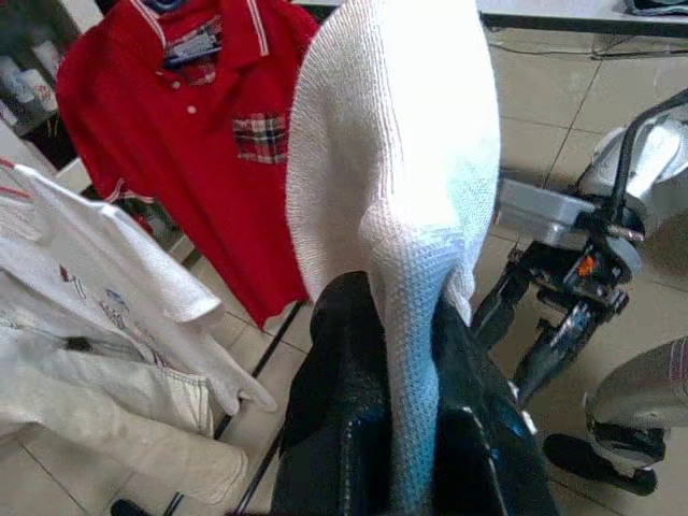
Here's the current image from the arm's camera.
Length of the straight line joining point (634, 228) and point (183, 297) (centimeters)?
38.9 centimeters

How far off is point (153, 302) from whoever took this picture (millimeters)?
479 millimeters

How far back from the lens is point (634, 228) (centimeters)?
25.5 centimeters

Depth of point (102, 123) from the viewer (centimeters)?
61.1 centimeters

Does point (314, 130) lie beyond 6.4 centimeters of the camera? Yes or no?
Yes

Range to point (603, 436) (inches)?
23.3 inches

